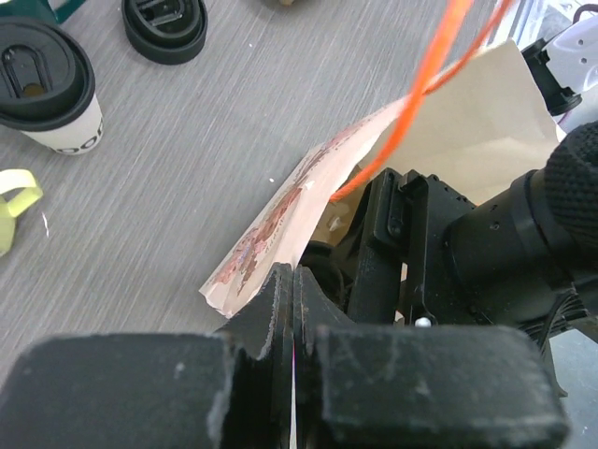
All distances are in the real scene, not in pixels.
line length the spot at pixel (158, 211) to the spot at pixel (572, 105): 49.5 centimeters
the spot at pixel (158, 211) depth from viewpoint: 39.8 centimeters
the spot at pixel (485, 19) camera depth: 58.1 centimeters
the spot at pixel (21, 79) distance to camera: 26.9 centimeters
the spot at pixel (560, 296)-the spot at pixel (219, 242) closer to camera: The spot at pixel (560, 296)
